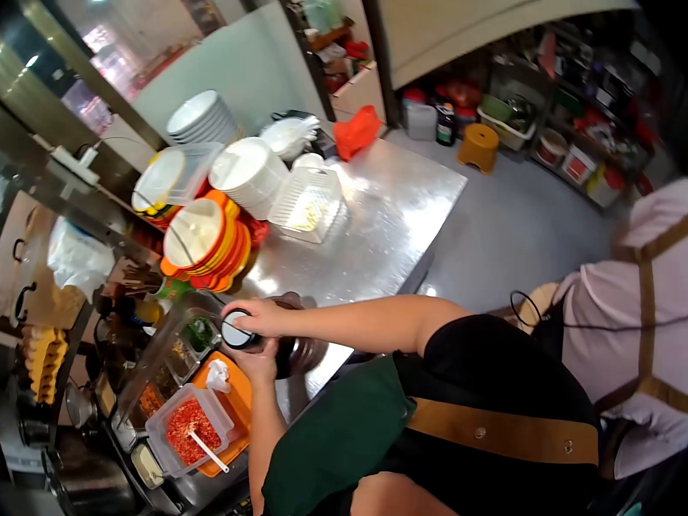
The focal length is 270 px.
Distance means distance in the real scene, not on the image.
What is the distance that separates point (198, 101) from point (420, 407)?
858mm

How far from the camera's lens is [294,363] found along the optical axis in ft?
1.669

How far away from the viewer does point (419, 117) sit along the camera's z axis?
157.8cm

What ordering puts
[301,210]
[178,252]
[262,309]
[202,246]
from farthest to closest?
[301,210]
[202,246]
[178,252]
[262,309]

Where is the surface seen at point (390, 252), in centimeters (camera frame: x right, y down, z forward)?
(12.1, -1.3, 67.8)

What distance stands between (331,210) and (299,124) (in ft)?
1.171

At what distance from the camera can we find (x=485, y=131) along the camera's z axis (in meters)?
1.417

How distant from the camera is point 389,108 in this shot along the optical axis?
168.2 cm

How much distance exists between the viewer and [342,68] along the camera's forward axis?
76.46 inches

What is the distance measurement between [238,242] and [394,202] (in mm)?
437

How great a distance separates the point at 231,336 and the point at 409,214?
0.539 m

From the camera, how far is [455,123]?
1539 millimetres

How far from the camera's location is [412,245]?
2.199ft

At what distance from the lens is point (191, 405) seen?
0.523 metres

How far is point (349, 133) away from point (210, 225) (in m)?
0.477

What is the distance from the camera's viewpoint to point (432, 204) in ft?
2.309

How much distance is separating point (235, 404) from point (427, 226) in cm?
70.6

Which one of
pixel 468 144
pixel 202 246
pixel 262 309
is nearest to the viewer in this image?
pixel 262 309

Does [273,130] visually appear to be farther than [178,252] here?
Yes

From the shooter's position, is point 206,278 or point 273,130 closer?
point 206,278

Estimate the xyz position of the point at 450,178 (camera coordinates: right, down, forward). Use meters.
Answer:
(0.326, -0.240, 0.731)

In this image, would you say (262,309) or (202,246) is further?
(202,246)

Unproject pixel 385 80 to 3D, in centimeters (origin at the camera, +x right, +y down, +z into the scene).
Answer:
(29.8, -118.8, 147.7)
